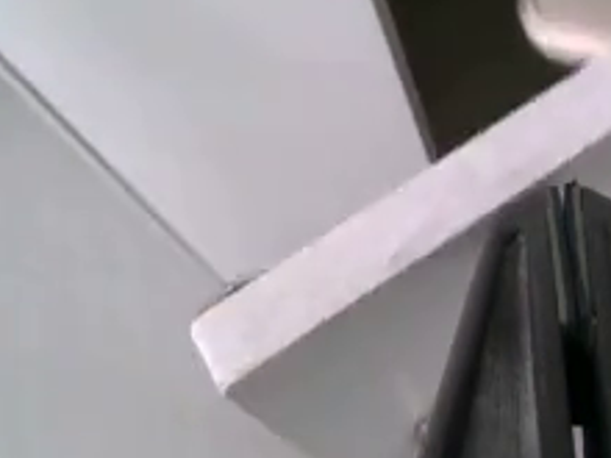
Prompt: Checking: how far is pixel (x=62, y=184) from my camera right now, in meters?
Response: 1.184

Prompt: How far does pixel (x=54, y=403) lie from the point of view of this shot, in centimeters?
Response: 104.5

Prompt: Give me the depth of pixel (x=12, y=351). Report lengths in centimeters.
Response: 109.6

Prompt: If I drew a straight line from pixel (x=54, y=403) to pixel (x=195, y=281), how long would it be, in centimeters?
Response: 19.5

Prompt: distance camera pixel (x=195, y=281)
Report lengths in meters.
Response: 1.061

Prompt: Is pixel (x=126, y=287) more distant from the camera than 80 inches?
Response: no

